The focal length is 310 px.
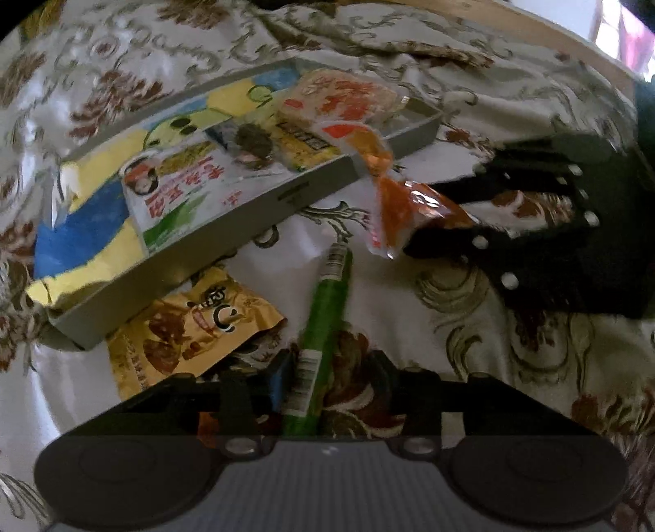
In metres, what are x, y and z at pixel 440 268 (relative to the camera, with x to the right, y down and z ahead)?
(0.072, -0.010, 0.192)

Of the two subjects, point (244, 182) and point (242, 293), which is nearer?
point (242, 293)

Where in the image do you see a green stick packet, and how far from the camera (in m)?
(324, 327), 0.161 m

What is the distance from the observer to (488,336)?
0.17 m

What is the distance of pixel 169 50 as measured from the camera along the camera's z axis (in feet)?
1.14

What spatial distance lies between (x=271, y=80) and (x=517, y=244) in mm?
373

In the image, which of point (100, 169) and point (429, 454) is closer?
point (429, 454)

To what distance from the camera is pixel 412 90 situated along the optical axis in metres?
0.30

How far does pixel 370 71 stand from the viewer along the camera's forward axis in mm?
337

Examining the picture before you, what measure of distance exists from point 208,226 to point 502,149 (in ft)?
0.62

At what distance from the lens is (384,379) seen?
0.11m

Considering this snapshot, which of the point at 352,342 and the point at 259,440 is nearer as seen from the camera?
the point at 259,440

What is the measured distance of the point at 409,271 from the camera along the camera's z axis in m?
0.19

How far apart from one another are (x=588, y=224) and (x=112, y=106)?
53.3cm

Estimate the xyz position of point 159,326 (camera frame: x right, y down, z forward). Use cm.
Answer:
(-9.8, 2.5, 15.3)

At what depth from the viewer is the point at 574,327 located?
0.518ft

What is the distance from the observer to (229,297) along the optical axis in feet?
0.54

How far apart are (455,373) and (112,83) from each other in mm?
565
